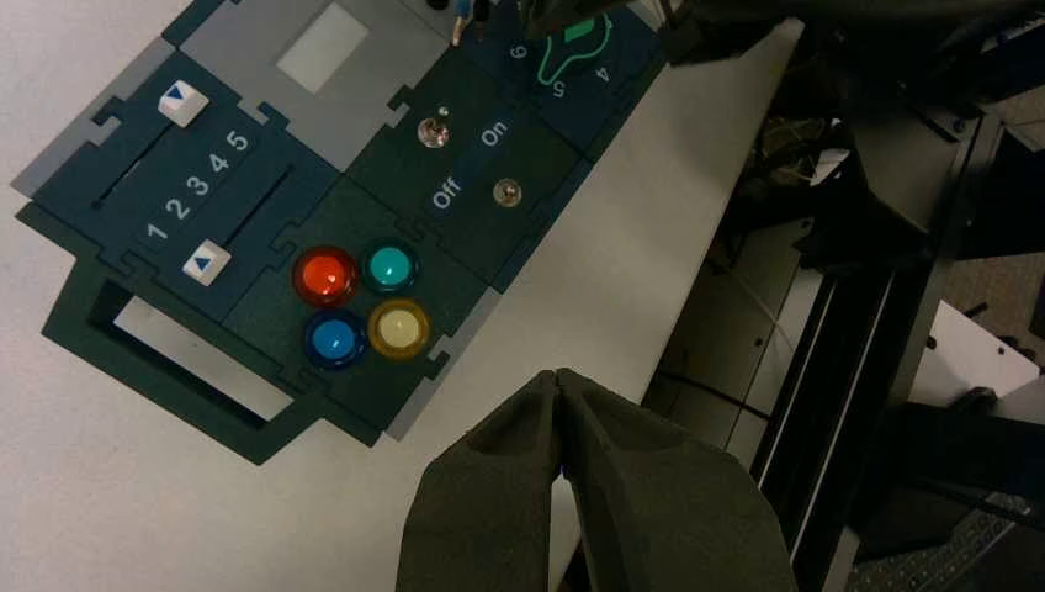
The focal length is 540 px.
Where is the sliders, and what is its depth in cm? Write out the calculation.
Pixel: (180, 104)
Opposite edges: (169, 117), (195, 88)
Apparent span = √((195 − 169)² + (117 − 88)²) = 39 px
True span ≈ 1.9 cm
Depth = focal length × true span / apparent span = 540 × 1.9 / 39 = 26.3 cm
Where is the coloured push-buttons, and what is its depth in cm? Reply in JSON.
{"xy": [396, 326], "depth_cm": 28.4}
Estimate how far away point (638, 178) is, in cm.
43.4
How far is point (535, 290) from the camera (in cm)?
40.6
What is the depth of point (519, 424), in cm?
10.1
